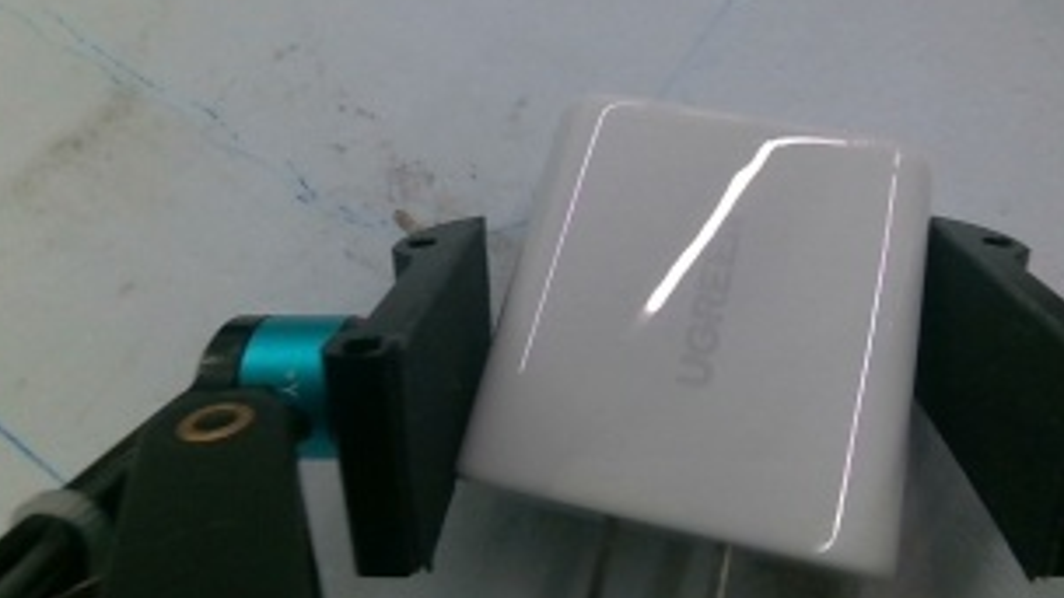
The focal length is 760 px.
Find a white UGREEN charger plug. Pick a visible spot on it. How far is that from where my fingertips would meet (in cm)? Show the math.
Where the fingertips would meet: at (698, 316), depth ≈ 11.4 cm
White UGREEN charger plug: at (691, 410), depth ≈ 7.4 cm
Ahead = object depth - fingertip depth = 7.4 - 11.4 = -4.0 cm
Right of the fingertips ≈ -0.4 cm
Down from the fingertips ≈ 0.7 cm
Distance = √(ahead² + right² + down²) = √((-4.0)² + (-0.4)² + 0.7²) = 4.1 cm
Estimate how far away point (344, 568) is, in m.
0.097
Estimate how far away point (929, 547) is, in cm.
9.8
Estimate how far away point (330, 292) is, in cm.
11.6
